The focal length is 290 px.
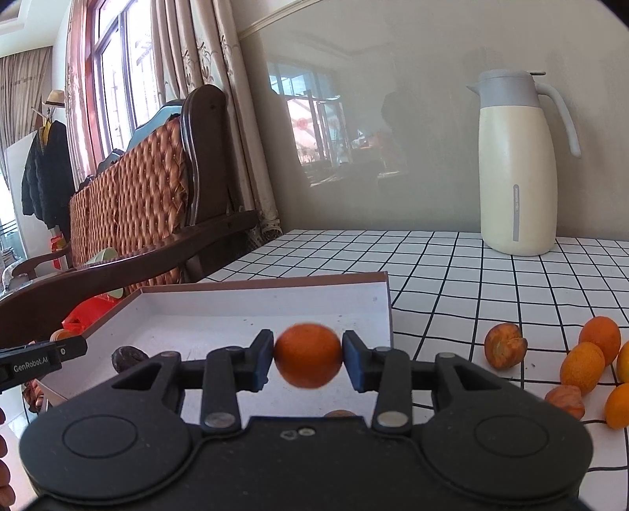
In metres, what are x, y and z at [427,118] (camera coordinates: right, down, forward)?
(0.222, -0.275, 0.462)

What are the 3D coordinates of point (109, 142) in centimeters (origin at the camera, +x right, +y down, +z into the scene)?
(-132.2, -83.2, 149.6)

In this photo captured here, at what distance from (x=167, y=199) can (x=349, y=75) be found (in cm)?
49.6

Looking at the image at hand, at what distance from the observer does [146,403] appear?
2.24 inches

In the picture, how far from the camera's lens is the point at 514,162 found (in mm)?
305

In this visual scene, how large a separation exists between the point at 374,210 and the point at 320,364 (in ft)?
1.715

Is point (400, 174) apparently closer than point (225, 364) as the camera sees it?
No

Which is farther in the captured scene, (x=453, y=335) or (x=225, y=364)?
(x=453, y=335)

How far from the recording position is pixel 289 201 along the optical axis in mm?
713

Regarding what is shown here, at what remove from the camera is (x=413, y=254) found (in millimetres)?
430

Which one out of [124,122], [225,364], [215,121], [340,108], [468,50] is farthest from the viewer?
[124,122]

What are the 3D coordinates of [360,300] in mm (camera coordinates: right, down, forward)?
(53, 33, 290)

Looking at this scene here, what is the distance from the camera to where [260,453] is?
0.047m

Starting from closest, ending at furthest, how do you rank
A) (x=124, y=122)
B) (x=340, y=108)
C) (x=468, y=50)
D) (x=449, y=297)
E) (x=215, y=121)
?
1. (x=449, y=297)
2. (x=468, y=50)
3. (x=340, y=108)
4. (x=215, y=121)
5. (x=124, y=122)

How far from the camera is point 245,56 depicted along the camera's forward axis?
60.5 cm

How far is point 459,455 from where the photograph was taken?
42 mm

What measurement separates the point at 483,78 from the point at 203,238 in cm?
56.9

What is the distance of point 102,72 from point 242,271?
2.039m

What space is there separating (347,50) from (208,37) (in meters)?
0.380

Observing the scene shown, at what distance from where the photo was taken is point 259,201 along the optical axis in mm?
706

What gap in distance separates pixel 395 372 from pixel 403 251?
393 millimetres

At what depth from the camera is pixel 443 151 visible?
0.471m
